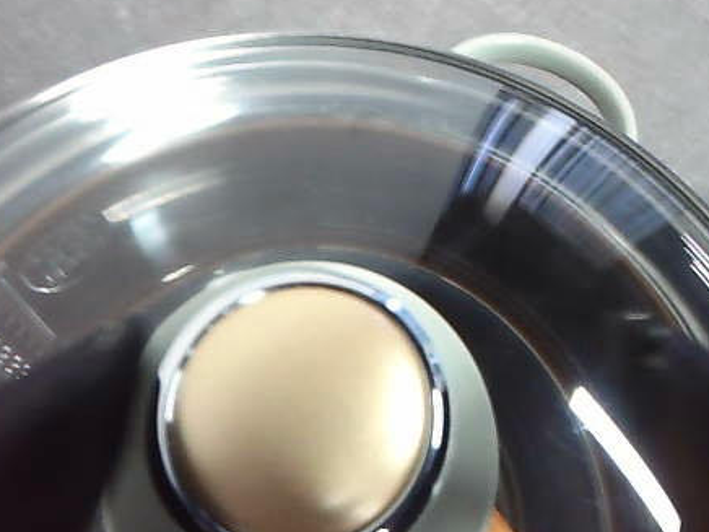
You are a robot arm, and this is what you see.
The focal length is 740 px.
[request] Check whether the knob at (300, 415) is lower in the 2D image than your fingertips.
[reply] yes
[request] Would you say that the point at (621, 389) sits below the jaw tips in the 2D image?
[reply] yes
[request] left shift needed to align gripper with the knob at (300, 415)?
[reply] yes
